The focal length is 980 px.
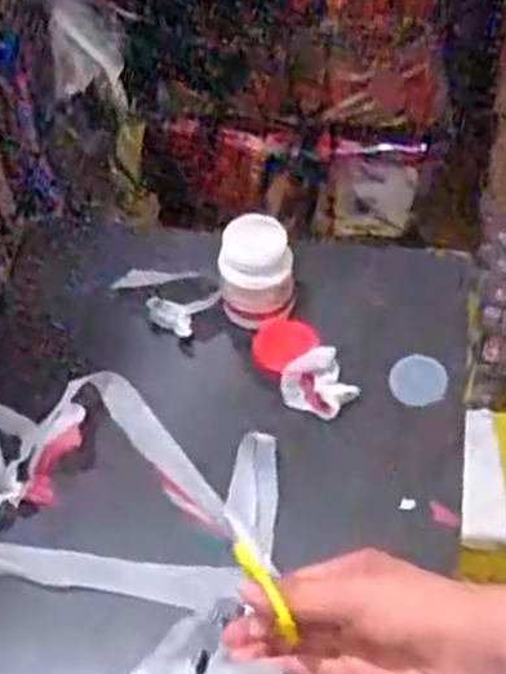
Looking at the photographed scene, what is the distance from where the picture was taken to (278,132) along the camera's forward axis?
4.697 feet

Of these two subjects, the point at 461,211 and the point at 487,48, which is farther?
the point at 461,211

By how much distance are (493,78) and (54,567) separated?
1031 mm

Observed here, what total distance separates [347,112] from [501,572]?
2.249 ft

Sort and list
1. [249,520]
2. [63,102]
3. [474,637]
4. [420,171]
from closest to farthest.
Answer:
[474,637]
[249,520]
[63,102]
[420,171]

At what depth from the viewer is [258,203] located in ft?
5.03

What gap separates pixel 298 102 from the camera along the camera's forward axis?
1385mm

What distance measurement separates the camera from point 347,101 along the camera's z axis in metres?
1.36

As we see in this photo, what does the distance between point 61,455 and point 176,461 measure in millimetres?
86

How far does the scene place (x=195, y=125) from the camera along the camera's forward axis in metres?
1.46

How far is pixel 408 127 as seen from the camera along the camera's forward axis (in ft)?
4.70

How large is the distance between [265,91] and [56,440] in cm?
79.6

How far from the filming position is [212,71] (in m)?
1.38

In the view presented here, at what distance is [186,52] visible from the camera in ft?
4.49

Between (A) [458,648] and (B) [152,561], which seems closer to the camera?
(A) [458,648]

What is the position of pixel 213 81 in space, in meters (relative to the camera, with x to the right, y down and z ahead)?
(-0.055, -0.359, 1.400)

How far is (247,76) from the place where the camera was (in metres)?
1.38

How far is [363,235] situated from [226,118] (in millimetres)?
276

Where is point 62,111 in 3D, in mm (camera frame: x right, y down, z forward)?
(-253, -300, 1325)

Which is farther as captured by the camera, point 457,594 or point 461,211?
point 461,211

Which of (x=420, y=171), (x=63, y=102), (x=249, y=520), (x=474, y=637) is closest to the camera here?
(x=474, y=637)

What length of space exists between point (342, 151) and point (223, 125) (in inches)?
7.00

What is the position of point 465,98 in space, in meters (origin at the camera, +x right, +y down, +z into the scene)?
(0.312, -0.350, 1.450)
